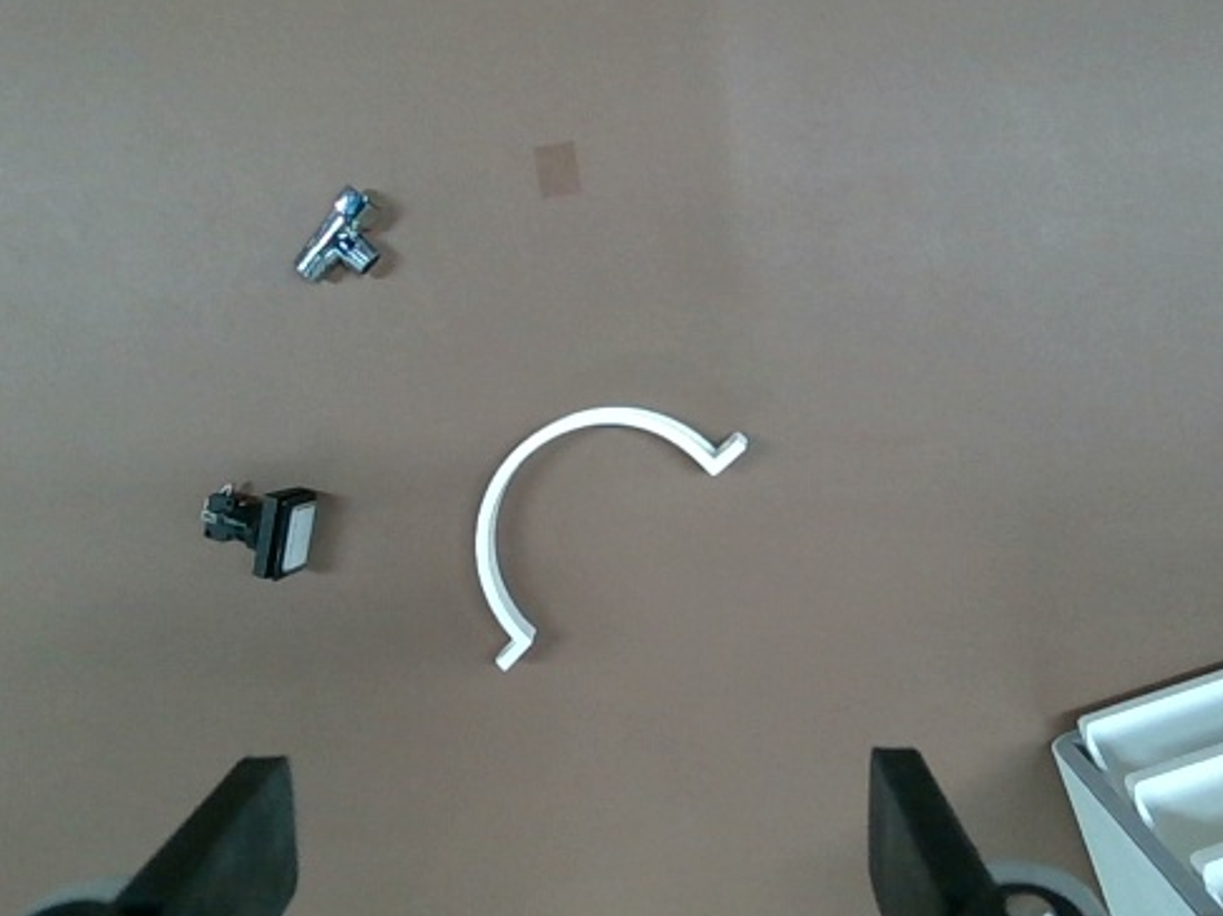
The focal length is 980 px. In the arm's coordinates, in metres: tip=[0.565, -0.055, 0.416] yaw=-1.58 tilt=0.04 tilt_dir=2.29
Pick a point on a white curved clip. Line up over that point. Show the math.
White curved clip: at (620, 416)
Where the gripper would land: (652, 429)
Offset right in the image ≈ -0.019 m
Offset up in the image ≈ 0.007 m
Image right, in the arm's axes = (cos(yaw), sin(yaw)) = (cos(-1.58), sin(-1.58)) = (-0.009, -1.000)
Image up, in the arm's axes = (-sin(yaw), cos(yaw)) = (1.000, -0.009)
Move = offset right · image right + offset up · image up = -0.019 · (-0.009, -1.000) + 0.007 · (1.000, -0.009) = (0.007, 0.019) m
Goal = tip + move = (0.565, -0.055) + (0.007, 0.019) = (0.572, -0.036) m
Length of the move = √(0.007² + 0.019²) = 0.02025 m
Lined up before moving (within 0.02 m)? 0.02025 ≥ 0.02, so no
